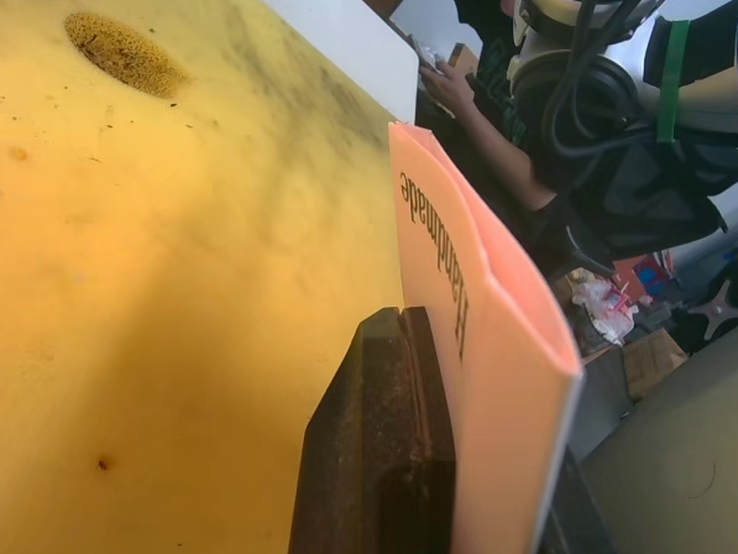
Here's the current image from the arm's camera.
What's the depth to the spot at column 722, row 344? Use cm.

approximately 19.5 cm

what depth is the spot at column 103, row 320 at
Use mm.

approximately 121 mm

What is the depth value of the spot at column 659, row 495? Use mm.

approximately 173 mm

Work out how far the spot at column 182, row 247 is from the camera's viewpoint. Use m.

approximately 0.151 m

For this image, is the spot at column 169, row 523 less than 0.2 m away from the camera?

yes

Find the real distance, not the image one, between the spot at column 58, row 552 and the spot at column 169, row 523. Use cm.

approximately 2.1 cm

